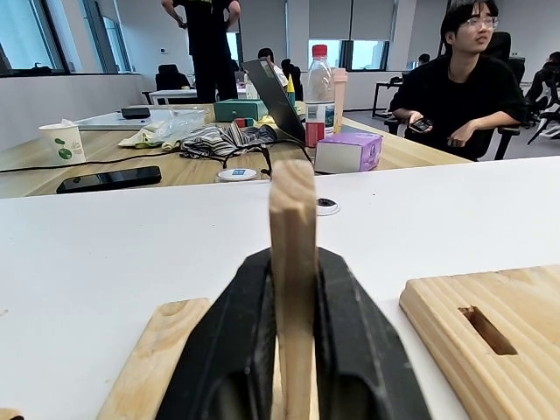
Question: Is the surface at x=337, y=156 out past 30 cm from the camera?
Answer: yes

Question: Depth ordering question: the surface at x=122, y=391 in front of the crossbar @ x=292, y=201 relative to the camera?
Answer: no

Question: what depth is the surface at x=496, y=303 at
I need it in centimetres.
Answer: 15.4 cm from the camera.

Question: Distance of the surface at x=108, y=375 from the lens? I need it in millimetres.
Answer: Close to 145 mm.

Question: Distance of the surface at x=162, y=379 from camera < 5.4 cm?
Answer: no

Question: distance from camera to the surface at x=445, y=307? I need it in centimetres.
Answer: Around 15.2 cm.

